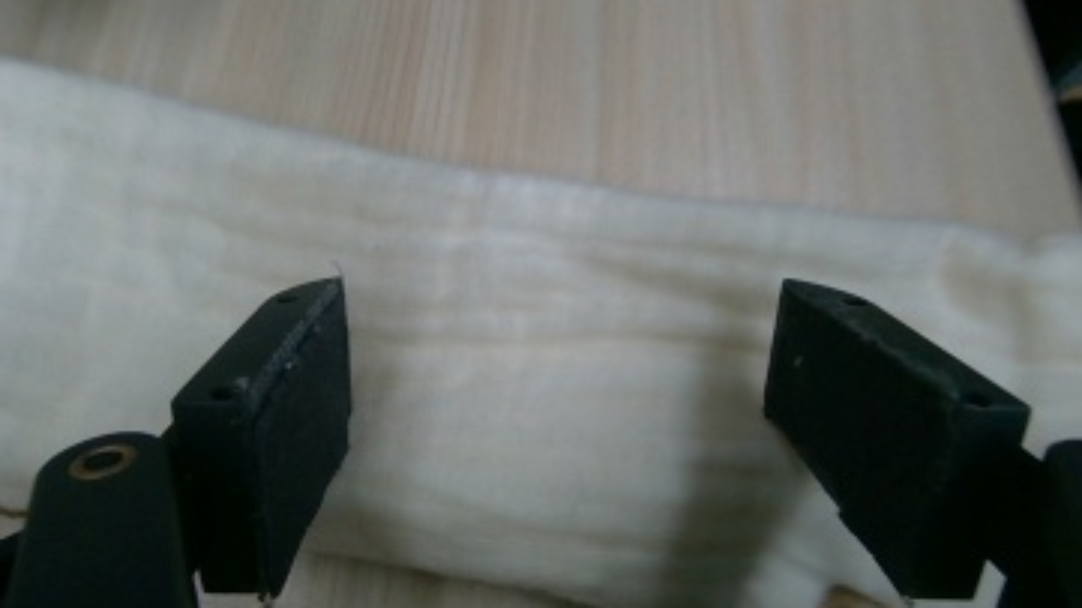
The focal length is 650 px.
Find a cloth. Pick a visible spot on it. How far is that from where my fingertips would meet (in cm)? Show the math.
Where the fingertips would meet: at (559, 325), depth ≈ 11.4 cm
Cloth: at (570, 468), depth ≈ 11.1 cm
Ahead = object depth − fingertip depth = 11.1 − 11.4 = -0.3 cm
Right of the fingertips ≈ 0.2 cm
Down from the fingertips ≈ 2.5 cm
Total distance = √(ahead² + right² + down²) = √((-0.3)² + 0.2² + 2.5²) = 2.5 cm
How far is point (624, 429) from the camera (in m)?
0.114
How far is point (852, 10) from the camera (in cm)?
15.5
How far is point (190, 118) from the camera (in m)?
0.128
